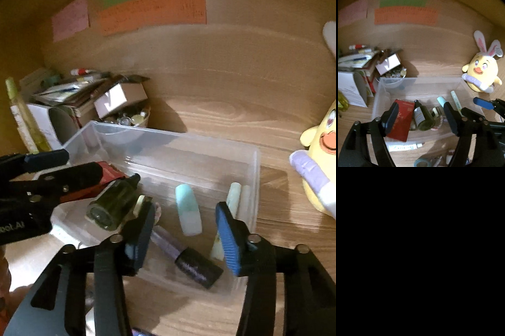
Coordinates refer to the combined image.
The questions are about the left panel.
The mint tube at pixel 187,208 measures 2.5 cm across.
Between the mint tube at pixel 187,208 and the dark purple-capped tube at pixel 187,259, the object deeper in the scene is the mint tube.
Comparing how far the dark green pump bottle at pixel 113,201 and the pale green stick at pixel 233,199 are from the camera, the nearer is the dark green pump bottle.
